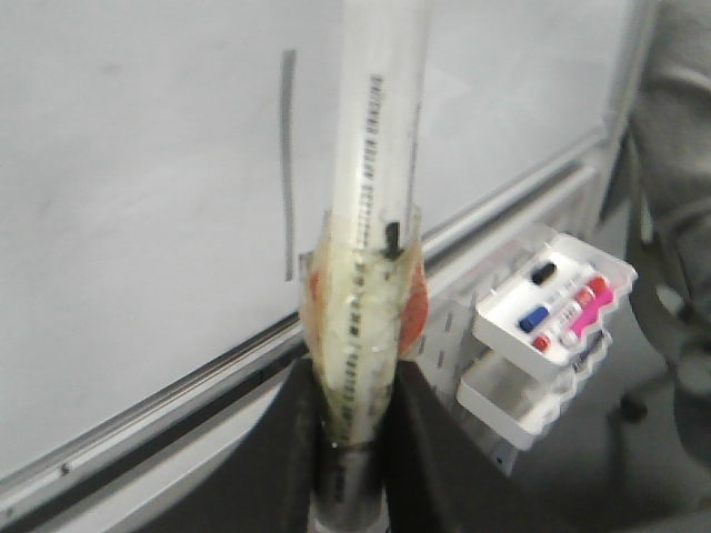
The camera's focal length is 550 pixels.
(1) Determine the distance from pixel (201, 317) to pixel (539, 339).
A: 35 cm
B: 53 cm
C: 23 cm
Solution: A
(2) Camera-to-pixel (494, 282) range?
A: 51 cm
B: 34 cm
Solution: A
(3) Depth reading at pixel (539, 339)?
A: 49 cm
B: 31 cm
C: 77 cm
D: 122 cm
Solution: A
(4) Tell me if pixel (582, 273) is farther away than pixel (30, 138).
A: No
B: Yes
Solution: B
